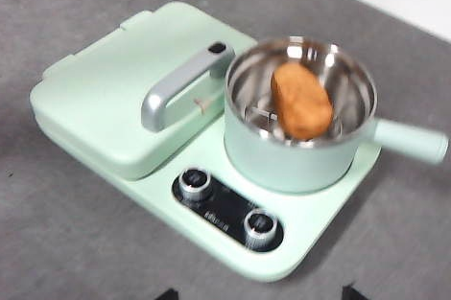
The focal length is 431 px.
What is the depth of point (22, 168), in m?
0.524
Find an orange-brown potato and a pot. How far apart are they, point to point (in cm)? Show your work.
Orange-brown potato: pixel (301, 101), depth: about 43.5 cm
Pot: pixel (297, 147), depth: about 40.4 cm
Gap in the image plane: about 5.1 cm
Depth gap = 43.5 - 40.4 = 3.1 cm
Straight-line distance = sqrt(gap in the image plane^2 + depth gap^2) = sqrt(5.1^2 + 3.1^2) = 6.0 cm
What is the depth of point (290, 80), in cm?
45.0
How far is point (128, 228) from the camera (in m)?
0.492
